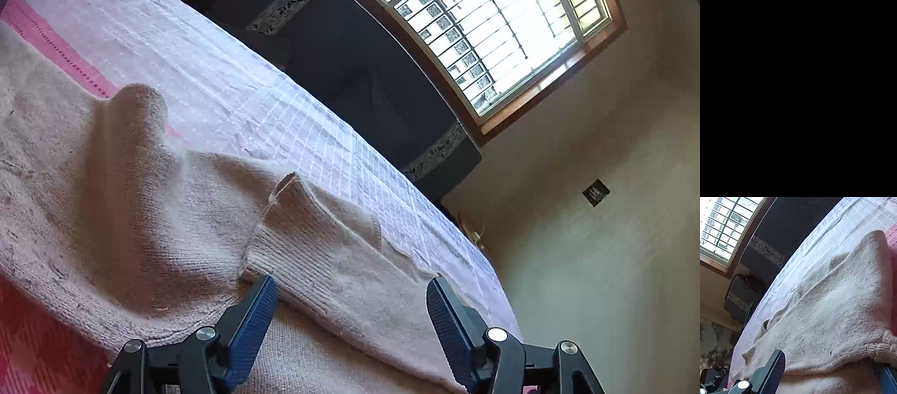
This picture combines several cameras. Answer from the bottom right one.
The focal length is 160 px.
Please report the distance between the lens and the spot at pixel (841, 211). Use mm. around 358 millimeters
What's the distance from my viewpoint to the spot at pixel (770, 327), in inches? around 14.5 inches
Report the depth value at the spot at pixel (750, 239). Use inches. around 52.4 inches
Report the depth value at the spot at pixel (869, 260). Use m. around 0.148 meters
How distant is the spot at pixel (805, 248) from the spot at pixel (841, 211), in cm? around 15.1 centimeters
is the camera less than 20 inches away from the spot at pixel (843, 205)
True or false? true
